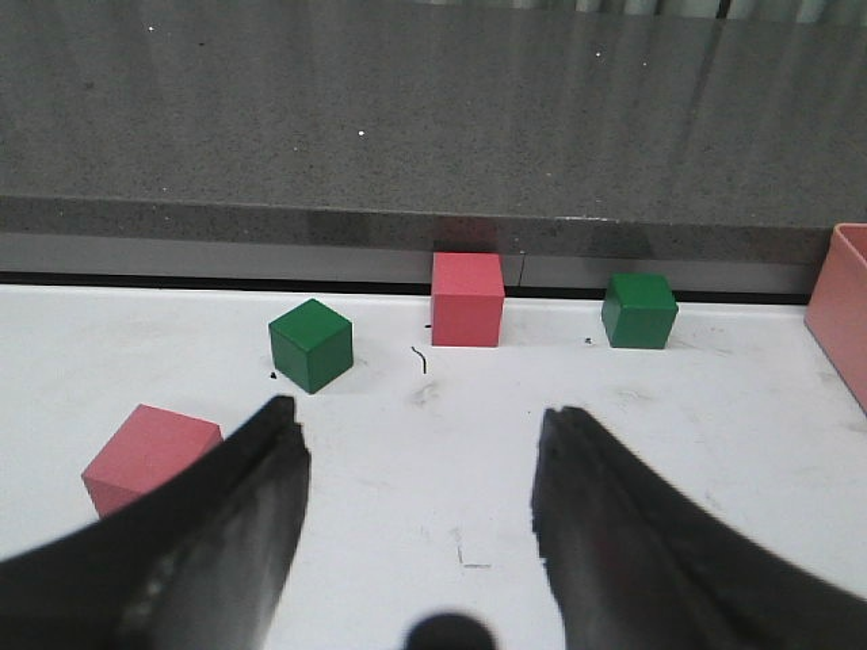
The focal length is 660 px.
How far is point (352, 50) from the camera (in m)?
0.880
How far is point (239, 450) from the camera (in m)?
0.093
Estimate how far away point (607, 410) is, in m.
0.540
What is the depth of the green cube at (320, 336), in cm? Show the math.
Real size: about 7.0 cm
Edges: (278, 368), (345, 319)
Size in pixels = sqrt((345 - 278)^2 + (368 - 319)^2) = 83 px
Depth = focal length * real size / size in pixels = 660 * 7.0 / 83 = 55.7 cm
